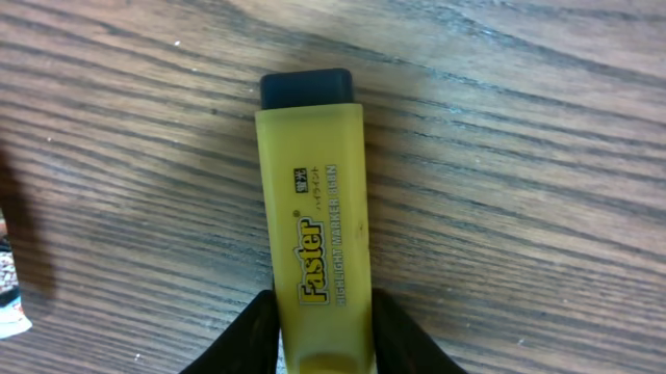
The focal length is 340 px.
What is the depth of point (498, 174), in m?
0.09
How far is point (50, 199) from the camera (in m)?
0.10
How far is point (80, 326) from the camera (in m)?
0.11
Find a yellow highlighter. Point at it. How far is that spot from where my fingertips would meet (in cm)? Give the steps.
Where the fingertips would meet: pixel (329, 309), depth ~ 9.5 cm
Yellow highlighter: pixel (310, 115), depth ~ 7.5 cm
Ahead = object depth - fingertip depth = 7.5 - 9.5 = -2.0 cm
Right of the fingertips ~ -0.4 cm
Down from the fingertips ~ -5.0 cm
Distance = sqrt(ahead**2 + right**2 + down**2) = sqrt((-2.0)**2 + (-0.4)**2 + (-5.0)**2) = 5.4 cm
